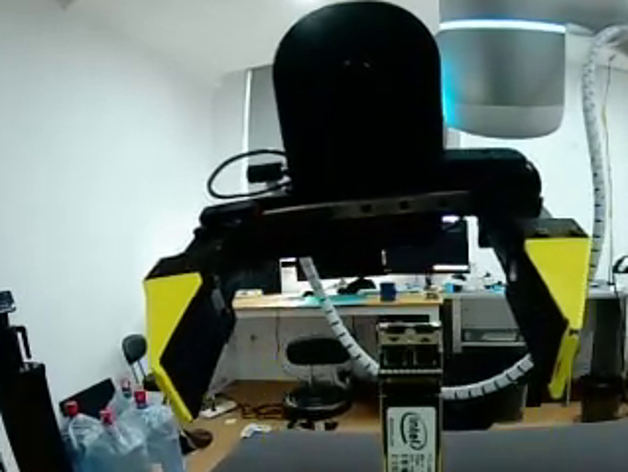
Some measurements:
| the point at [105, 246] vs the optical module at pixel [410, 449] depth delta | 7.0 feet |
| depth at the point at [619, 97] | 7.7 feet |
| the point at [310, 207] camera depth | 0.6 feet |
